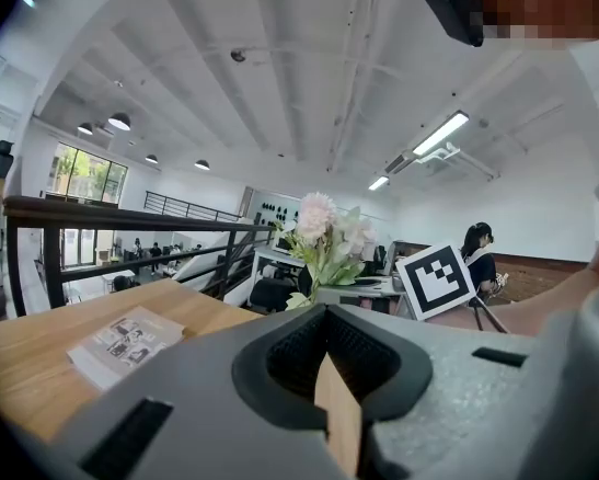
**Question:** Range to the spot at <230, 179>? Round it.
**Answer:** 5.9 metres

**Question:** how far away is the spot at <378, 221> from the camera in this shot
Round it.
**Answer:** 5.4 metres

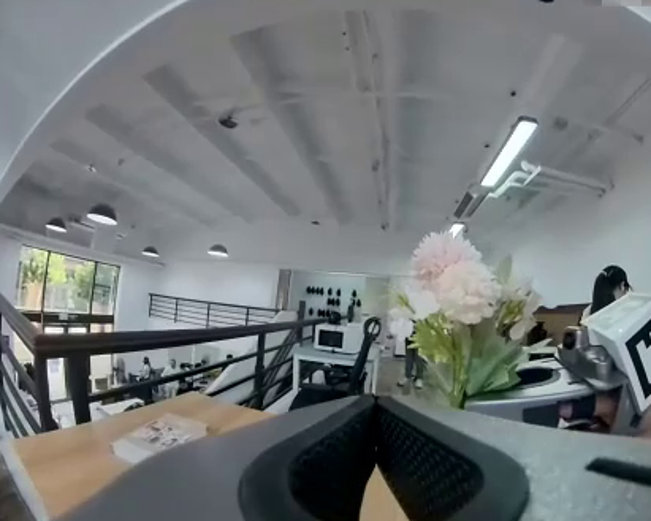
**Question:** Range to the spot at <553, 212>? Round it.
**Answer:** 2.9 metres

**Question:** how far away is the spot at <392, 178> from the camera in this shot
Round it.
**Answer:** 3.8 metres

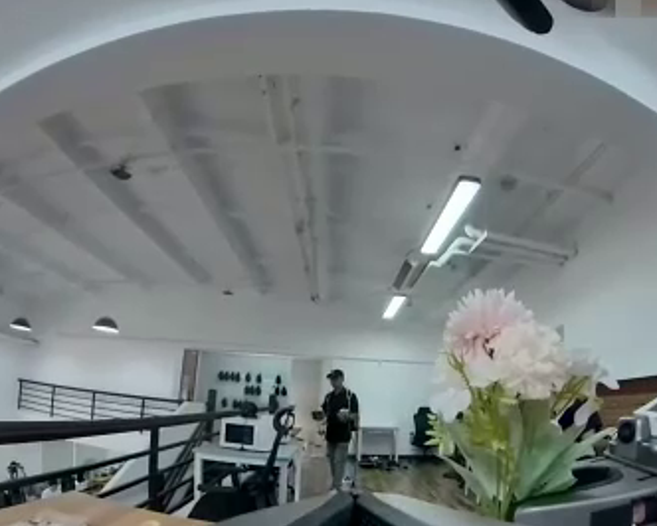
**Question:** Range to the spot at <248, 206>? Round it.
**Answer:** 4.1 metres

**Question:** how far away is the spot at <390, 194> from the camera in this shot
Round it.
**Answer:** 3.4 metres

